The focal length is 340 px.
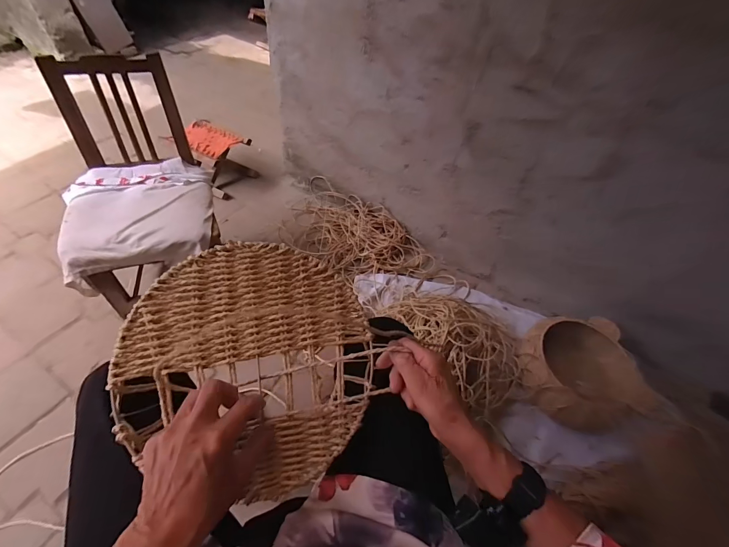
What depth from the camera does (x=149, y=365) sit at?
1.172ft

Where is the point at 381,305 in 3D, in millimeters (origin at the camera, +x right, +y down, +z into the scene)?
(61, 110, 1163)

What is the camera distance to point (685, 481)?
0.772 meters

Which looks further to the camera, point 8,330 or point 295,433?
point 8,330

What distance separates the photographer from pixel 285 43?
1.089 m

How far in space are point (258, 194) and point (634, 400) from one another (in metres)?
1.529

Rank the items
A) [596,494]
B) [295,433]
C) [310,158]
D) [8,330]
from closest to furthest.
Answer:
[295,433] → [596,494] → [8,330] → [310,158]

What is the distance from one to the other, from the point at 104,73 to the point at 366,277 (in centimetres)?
92.5

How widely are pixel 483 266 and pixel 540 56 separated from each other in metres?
0.700

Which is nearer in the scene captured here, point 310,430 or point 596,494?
point 310,430

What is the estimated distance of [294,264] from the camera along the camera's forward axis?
43.5 centimetres

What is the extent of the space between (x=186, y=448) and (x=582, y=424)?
3.632 ft

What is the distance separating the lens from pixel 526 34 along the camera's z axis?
732 mm

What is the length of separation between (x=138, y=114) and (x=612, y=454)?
1.608m

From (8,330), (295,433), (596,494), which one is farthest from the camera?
(8,330)

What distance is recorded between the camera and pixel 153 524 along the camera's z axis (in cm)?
26.0

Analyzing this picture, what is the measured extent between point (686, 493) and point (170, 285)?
3.770 ft

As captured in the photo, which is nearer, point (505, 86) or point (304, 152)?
point (505, 86)

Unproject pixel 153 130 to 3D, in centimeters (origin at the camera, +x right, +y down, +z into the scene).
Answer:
(-86.8, -59.1, 137.9)

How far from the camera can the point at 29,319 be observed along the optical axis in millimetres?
1007

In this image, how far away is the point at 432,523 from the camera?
1.214ft

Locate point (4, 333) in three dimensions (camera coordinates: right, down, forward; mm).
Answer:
(-1045, 174, 973)

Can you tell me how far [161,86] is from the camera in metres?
0.894
